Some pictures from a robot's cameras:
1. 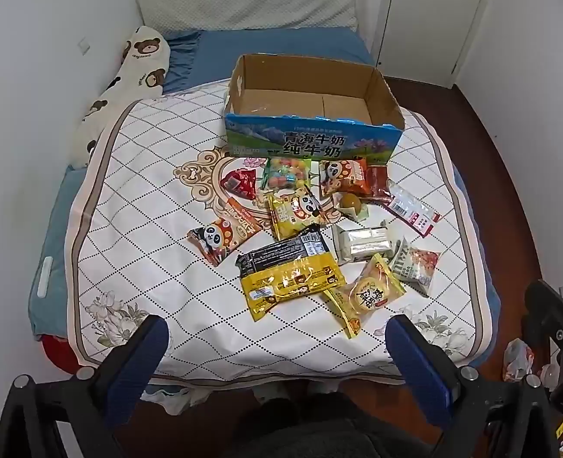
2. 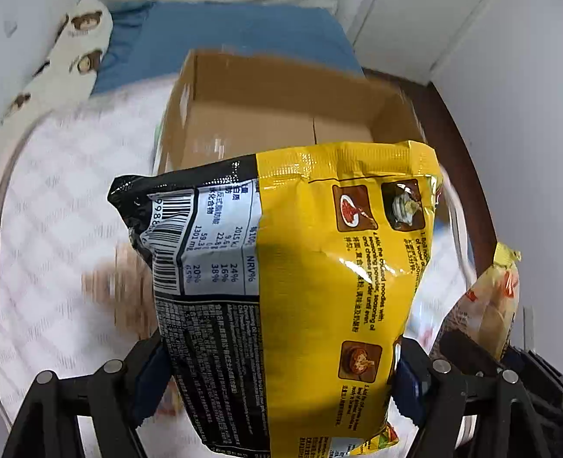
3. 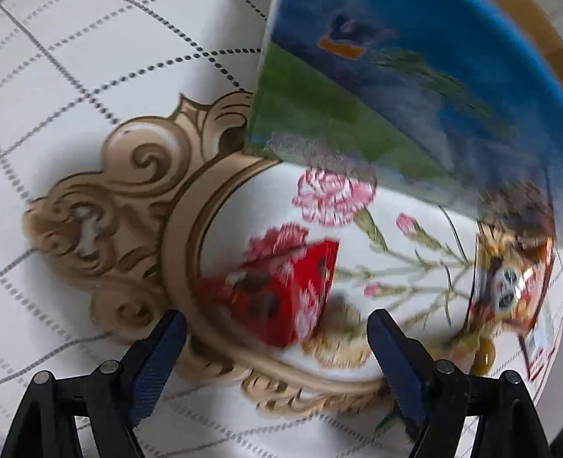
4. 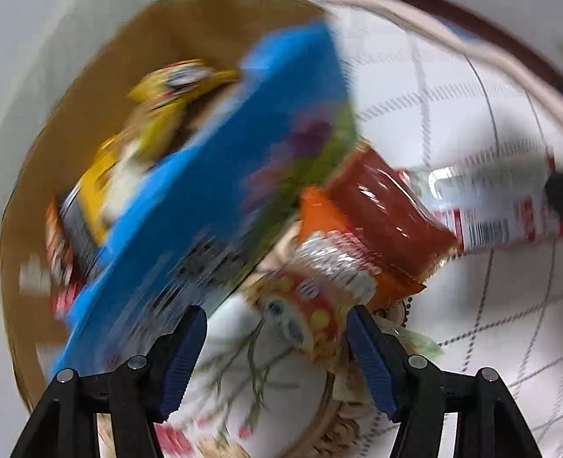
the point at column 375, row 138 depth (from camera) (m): 0.2
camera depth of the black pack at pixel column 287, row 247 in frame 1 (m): 0.4
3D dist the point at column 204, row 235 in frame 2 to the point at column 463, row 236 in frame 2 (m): 0.5
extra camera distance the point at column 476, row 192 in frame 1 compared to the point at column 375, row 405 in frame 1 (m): 0.5
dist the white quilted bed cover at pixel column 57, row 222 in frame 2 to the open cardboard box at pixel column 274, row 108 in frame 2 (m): 0.4
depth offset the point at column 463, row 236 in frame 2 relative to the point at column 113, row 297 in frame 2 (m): 0.2
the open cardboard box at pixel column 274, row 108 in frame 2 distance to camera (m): 0.4
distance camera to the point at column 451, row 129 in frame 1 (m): 1.8
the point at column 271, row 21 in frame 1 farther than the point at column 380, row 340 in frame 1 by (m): 1.1
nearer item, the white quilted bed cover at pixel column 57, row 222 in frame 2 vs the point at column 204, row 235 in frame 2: point at column 204, row 235 in frame 2
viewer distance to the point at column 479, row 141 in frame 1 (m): 1.8
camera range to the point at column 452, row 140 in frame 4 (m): 0.2
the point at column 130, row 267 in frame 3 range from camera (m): 0.1
